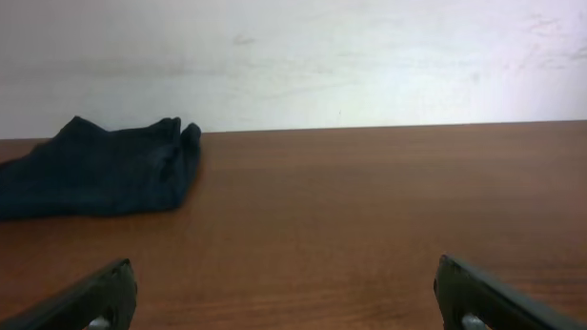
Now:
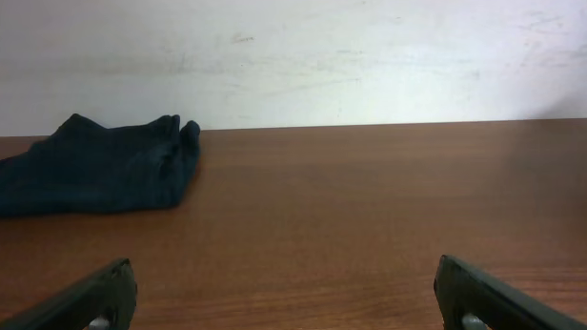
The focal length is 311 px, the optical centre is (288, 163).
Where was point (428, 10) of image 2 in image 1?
[428, 12]
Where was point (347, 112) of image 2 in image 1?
[347, 114]
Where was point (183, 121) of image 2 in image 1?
[184, 124]
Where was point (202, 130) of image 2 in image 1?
[203, 132]
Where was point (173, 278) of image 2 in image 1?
[174, 280]
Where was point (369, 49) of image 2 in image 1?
[369, 51]
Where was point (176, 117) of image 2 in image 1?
[177, 120]
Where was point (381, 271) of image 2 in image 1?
[382, 273]
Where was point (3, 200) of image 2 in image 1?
[4, 202]
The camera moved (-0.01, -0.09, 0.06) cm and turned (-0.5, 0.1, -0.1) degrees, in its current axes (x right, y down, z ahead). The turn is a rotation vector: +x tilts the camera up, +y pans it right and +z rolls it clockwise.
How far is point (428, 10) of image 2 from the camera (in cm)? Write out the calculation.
Match in image 1: (428, 12)
Lens distortion: small
With the camera's turn undone = (428, 12) rotated by (0.5, -0.1, 0.1) degrees = (428, 9)
Parallax in y = 9 − 10 = -1 px, too small to triangulate
Depth ≈ 54.9 cm
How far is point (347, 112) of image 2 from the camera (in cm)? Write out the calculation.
Match in image 1: (347, 114)
Lens distortion: small
With the camera's turn undone = (347, 114) rotated by (0.5, -0.1, 0.1) degrees = (347, 111)
Parallax in y = 111 − 112 = -1 px, too small to triangulate
Depth ≈ 63.5 cm
